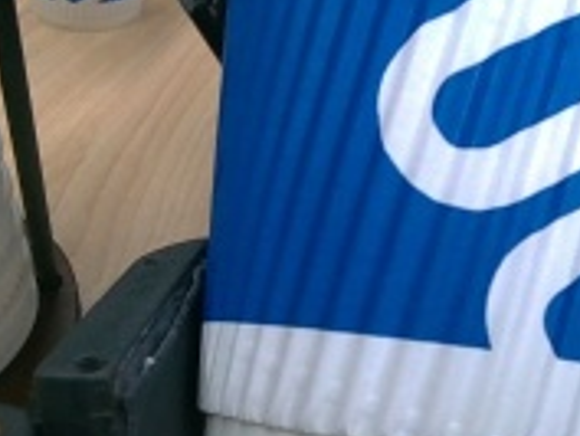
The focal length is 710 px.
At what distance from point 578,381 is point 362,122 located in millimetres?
30

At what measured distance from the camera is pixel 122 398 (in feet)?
0.215

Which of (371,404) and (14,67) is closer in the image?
(371,404)

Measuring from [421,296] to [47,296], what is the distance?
19.7cm

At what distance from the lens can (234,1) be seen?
0.247 ft

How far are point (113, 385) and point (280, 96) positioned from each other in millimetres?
30

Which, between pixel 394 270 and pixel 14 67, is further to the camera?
pixel 14 67

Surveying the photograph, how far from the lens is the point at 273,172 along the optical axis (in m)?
0.067

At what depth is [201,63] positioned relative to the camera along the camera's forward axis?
0.370m

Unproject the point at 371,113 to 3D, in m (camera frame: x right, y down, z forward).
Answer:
(0.007, -0.009, 0.062)

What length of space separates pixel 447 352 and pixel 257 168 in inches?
0.96

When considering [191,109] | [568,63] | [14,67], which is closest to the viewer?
[568,63]

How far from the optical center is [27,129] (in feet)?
0.652

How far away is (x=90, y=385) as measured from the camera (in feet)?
0.214

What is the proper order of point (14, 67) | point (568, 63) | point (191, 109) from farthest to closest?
point (191, 109) → point (14, 67) → point (568, 63)

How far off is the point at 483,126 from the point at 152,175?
255 millimetres

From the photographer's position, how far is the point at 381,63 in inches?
2.42

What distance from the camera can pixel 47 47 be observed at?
36.7 centimetres

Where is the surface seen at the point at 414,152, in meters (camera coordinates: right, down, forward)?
(0.011, -0.006, 0.061)

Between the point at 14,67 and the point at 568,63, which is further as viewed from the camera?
the point at 14,67

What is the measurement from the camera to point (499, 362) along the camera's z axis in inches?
2.37

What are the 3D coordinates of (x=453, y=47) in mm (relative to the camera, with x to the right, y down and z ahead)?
(14, -14, 59)

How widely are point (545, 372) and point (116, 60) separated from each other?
0.334 metres
